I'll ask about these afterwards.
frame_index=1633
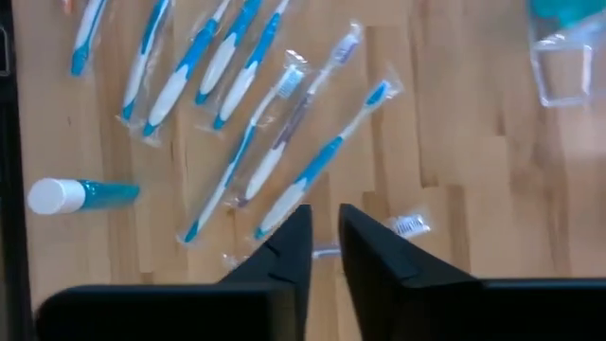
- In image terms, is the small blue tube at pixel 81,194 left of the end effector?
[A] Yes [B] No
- [A]
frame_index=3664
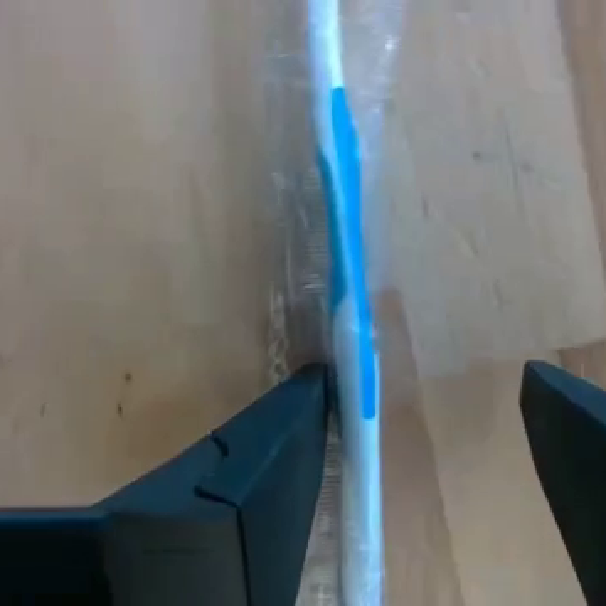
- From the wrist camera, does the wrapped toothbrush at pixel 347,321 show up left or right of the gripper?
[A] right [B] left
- [B]
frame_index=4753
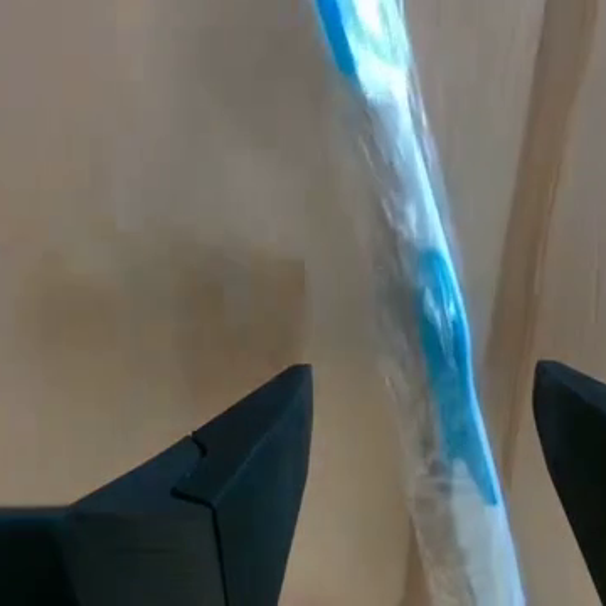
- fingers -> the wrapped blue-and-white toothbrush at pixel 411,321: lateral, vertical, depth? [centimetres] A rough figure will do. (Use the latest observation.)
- 0 centimeters left, 1 centimeter up, 2 centimeters forward.
